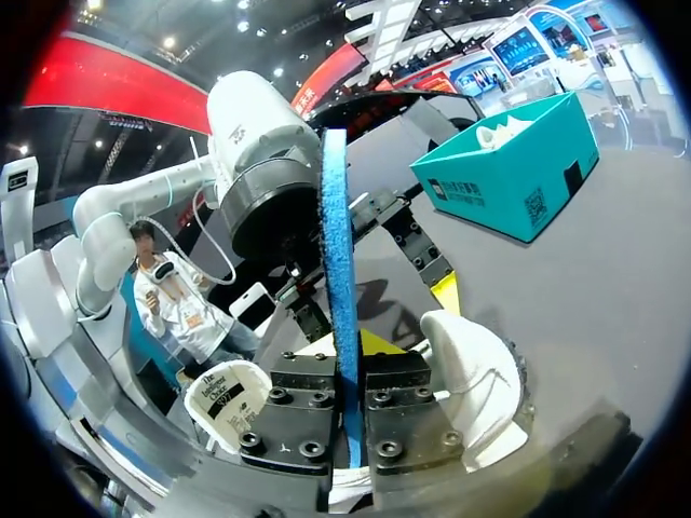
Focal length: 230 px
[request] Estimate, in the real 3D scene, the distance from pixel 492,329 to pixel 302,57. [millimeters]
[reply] 6220
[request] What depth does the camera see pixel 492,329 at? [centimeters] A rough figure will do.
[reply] 20
